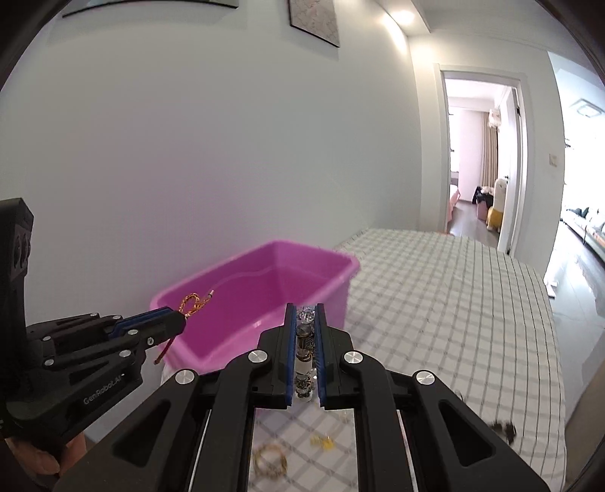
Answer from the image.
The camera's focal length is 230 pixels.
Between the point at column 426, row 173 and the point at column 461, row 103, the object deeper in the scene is the point at column 461, row 103.
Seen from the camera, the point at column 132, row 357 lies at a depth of 89 millimetres.
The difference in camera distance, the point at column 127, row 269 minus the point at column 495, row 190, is -2197 millimetres.
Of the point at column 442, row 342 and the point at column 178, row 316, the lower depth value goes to the point at column 178, row 316.
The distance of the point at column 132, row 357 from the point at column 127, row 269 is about 388 millimetres.
